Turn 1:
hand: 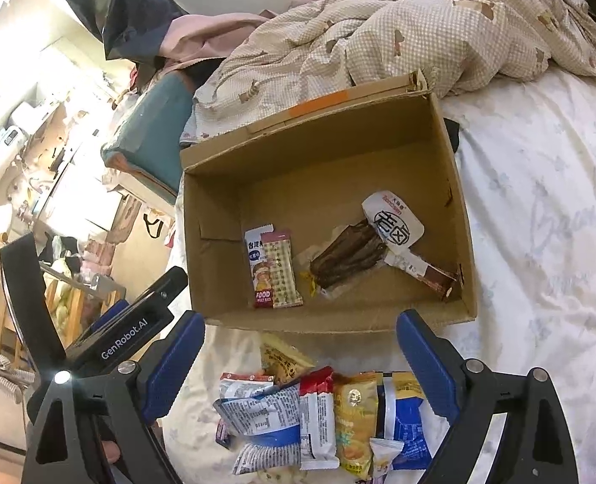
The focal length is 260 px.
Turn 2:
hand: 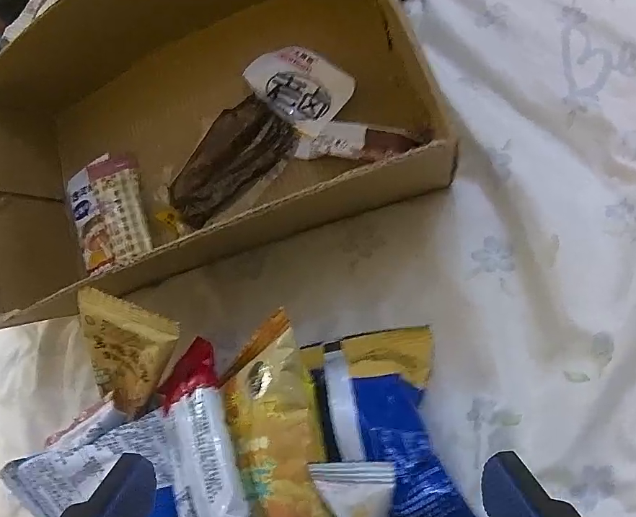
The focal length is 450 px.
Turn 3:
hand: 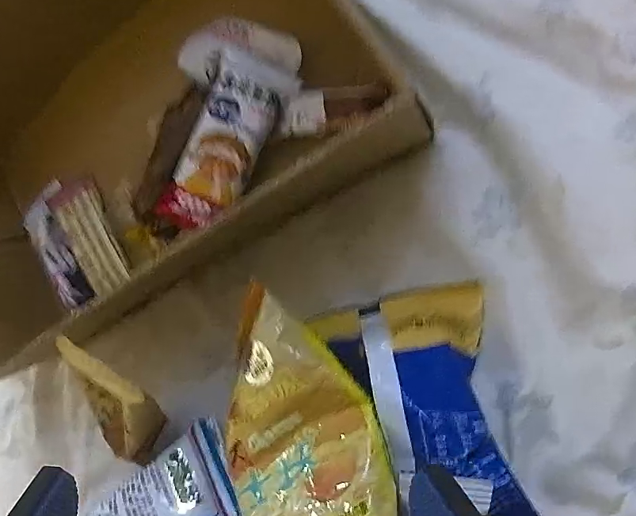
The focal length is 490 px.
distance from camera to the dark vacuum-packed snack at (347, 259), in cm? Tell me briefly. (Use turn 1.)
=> It's roughly 28.7cm from the lens.
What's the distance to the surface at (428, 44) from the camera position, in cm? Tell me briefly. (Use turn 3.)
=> 23.1cm.
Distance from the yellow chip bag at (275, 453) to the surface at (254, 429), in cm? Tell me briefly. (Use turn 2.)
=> Roughly 1.4cm.
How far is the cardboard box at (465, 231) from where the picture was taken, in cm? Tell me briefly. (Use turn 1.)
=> Estimated at 15.9cm.
